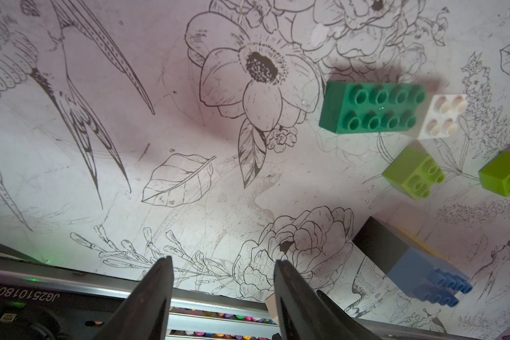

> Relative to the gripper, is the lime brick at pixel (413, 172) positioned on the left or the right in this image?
Right
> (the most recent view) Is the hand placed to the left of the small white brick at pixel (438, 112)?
Yes
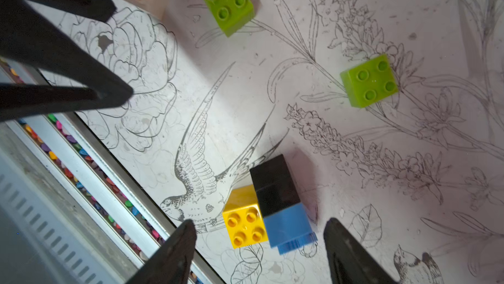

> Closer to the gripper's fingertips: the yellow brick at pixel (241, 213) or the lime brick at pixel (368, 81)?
The yellow brick
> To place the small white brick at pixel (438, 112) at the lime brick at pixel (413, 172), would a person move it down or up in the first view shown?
Down
